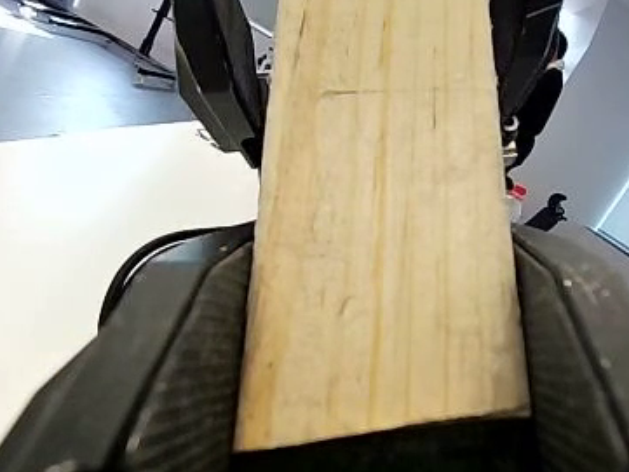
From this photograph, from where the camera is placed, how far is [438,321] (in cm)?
7.6

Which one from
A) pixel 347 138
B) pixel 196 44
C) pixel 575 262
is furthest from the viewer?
pixel 196 44

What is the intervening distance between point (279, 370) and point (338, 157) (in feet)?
0.118

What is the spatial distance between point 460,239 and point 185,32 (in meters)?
0.108

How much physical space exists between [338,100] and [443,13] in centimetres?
2.9

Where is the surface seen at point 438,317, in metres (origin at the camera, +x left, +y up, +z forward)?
(-0.018, -0.012, 0.077)

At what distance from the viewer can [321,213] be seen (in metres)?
0.086

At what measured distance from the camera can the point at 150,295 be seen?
73 millimetres

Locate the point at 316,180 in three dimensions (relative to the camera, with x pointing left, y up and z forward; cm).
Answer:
(0.0, 0.9, 8.9)

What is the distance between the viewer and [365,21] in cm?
10.1

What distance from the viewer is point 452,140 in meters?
0.088

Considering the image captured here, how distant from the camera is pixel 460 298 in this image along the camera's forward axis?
0.254 feet

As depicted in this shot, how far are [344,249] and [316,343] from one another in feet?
0.049

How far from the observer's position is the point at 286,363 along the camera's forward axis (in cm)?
7.8

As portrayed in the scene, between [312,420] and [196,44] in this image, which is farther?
[196,44]

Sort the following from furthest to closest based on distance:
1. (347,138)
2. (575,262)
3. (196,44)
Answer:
(196,44) > (347,138) > (575,262)

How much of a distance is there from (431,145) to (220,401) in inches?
2.03

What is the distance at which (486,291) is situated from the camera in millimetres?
77

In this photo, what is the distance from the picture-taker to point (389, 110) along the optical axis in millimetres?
93

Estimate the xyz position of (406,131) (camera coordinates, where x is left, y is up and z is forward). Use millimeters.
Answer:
(-16, 18, 91)

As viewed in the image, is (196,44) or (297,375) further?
(196,44)
